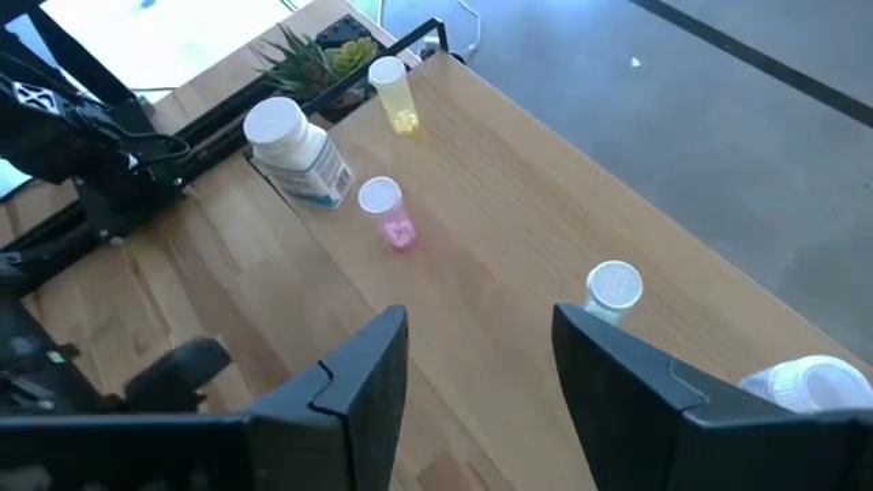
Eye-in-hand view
**If the gripper's shell got scuffed by the pink bottle located at (379, 195), which side, left or right in the camera's view, would the scuff least likely be on?**
Right

**With x increasing toward the image's left edge, which of the white cap located at (614, 284) or the large white bottle located at (298, 158) has the larger x?**
The large white bottle

**If you scatter-plot the objects' pixel coordinates on matplotlib's default y-up axes without inverting them, which of the white cap located at (614, 284) or the large white bottle located at (298, 158) is plotted higher?**
The white cap

**Once the picture is rotated 180 degrees, which would have the smaller top-origin y pixel value, the pale yellow bottle located at (389, 82) or the pink bottle located at (379, 195)?**
The pink bottle

**If the arm picks up the white cap located at (614, 284) and sets it down on the large white bottle located at (298, 158), is its sideways motion in the image leftward?**
Yes

